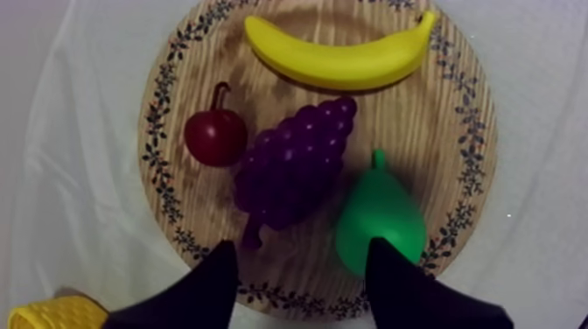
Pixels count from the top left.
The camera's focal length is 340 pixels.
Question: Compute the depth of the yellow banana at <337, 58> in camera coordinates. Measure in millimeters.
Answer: 251mm

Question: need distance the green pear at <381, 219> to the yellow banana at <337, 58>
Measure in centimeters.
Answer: 12.5cm

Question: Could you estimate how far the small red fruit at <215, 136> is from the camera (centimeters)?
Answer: 26.2cm

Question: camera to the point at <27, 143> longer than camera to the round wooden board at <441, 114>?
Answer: yes

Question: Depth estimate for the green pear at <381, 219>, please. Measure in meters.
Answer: 0.231m

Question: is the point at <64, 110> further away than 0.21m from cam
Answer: yes

